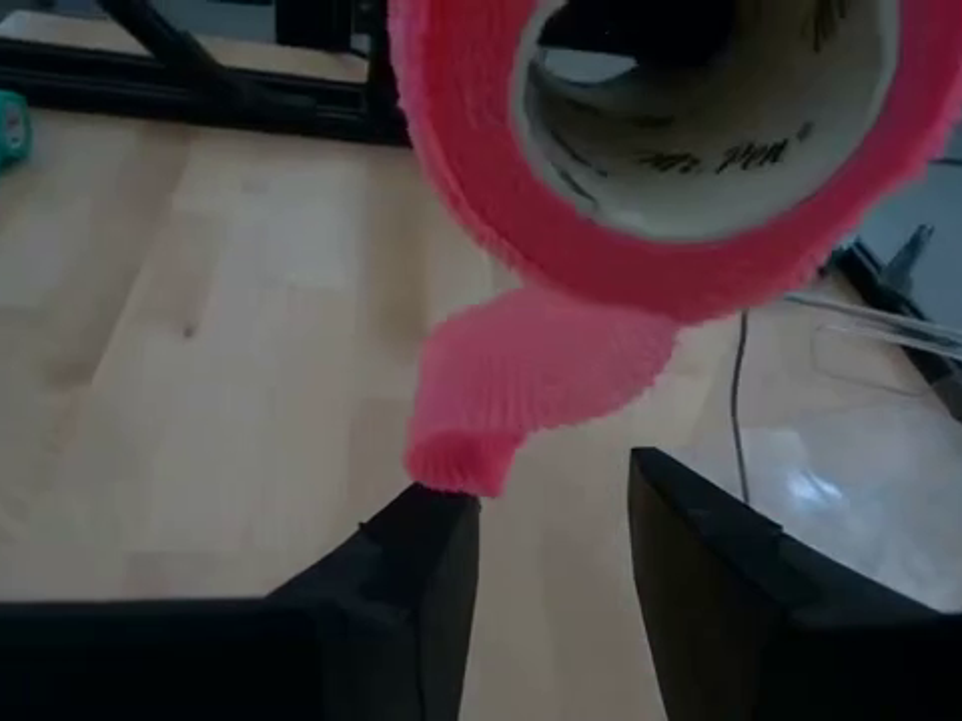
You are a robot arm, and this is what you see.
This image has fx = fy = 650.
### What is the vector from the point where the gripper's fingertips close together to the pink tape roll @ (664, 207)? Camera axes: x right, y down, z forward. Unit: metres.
(0.008, -0.035, -0.042)

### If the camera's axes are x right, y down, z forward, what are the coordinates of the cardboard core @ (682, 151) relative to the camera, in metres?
(0.023, -0.025, 0.076)

